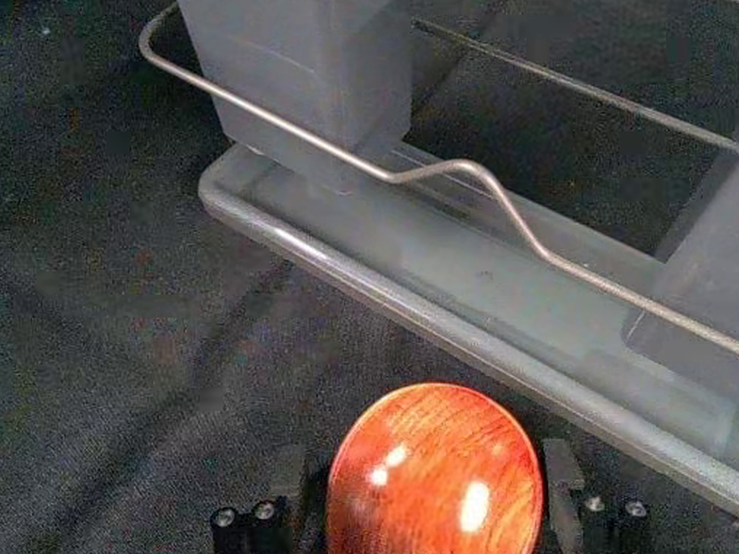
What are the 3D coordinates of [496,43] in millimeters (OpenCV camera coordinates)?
(66, -122, 291)

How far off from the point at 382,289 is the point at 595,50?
18.4cm

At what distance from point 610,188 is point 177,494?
206 mm

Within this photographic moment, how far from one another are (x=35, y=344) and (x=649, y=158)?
263mm

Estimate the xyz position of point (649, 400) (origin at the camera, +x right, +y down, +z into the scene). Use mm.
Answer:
(92, 40, 187)

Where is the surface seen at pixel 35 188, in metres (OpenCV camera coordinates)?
(-0.144, -0.038, 0.248)

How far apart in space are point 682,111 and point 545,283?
13.1 cm

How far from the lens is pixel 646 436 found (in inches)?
7.05

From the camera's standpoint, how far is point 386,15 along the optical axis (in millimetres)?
147

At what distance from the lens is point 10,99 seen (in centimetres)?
27.4

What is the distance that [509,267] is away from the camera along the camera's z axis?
214 millimetres

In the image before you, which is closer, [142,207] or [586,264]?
[586,264]

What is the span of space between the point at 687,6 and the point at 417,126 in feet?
0.573

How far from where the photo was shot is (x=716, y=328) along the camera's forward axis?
13.6 centimetres

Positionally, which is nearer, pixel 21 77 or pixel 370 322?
pixel 370 322

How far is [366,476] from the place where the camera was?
0.172m

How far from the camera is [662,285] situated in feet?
0.457

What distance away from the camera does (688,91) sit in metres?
0.272

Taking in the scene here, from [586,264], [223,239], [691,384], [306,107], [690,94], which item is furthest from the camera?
[690,94]

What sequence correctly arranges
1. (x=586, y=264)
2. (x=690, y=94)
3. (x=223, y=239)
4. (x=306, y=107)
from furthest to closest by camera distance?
(x=690, y=94) > (x=223, y=239) > (x=586, y=264) > (x=306, y=107)

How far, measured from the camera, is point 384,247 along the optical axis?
219 mm

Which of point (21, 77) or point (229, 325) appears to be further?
point (21, 77)

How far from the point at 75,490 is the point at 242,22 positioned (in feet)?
0.519
